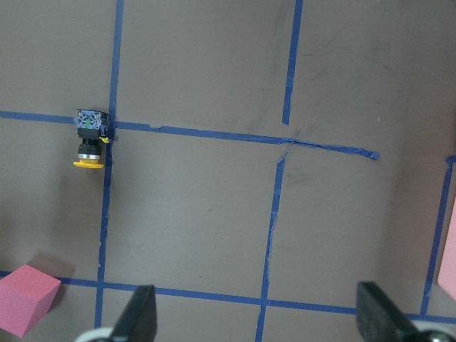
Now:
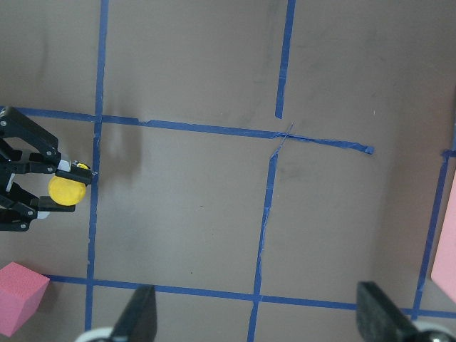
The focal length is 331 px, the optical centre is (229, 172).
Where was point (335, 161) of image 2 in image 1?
[341, 166]
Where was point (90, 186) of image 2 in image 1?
[102, 190]
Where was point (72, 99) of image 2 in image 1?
[86, 106]
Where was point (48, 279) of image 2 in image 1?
[59, 282]
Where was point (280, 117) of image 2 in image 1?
[287, 123]
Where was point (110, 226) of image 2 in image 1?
[120, 230]
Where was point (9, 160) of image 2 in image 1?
moved
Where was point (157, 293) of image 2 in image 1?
[167, 296]
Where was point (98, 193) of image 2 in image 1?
[110, 197]
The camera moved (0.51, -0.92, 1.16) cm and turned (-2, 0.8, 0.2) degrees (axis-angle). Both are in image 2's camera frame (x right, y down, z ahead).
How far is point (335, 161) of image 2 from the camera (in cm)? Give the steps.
Same point in image 1: (341, 166)
Lens distortion: small
With the camera's turn undone = (341, 166) rotated by (2, -0.8, -0.2) degrees = (336, 154)
Disparity in y = 154 - 161 = -7 px, too small to triangulate
Depth ≈ 45.4 cm
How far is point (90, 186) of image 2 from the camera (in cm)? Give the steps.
Same point in image 1: (102, 190)
Lens distortion: small
With the camera's turn undone = (102, 190) rotated by (2, -0.8, -0.2) degrees = (97, 179)
Disparity in x = 97 - 90 = 7 px, too small to triangulate
Depth ≈ 46.1 cm
